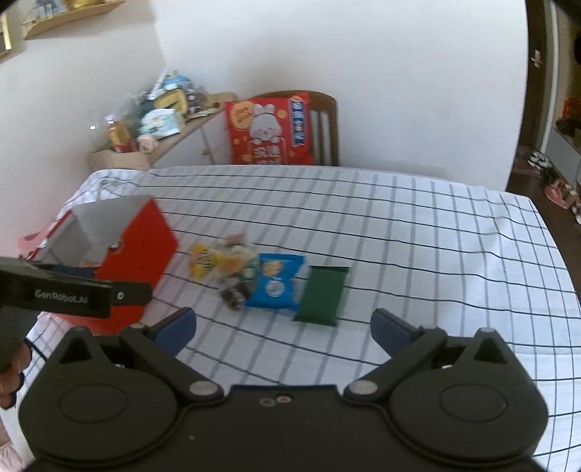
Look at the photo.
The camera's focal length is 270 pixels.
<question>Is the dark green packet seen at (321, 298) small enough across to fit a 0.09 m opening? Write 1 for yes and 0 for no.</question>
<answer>1</answer>
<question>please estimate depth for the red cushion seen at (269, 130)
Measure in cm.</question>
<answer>99.4 cm</answer>
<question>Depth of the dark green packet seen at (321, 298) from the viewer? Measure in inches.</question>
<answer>12.3 in</answer>
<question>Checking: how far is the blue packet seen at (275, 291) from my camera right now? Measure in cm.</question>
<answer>30.7 cm</answer>
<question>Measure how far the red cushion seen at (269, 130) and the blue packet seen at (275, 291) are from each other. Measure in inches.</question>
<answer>33.8 in</answer>
